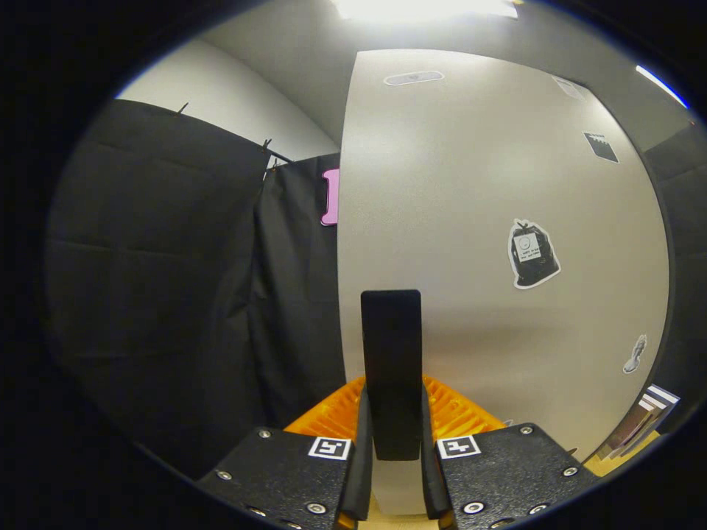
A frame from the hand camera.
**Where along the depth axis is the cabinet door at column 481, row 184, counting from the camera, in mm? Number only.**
159

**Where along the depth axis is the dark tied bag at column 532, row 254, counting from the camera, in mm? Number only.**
142

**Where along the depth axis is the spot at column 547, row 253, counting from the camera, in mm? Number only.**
138

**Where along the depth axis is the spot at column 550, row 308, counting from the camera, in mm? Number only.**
133

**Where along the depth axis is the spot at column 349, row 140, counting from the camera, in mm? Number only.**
195

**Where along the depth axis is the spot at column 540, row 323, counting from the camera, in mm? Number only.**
133

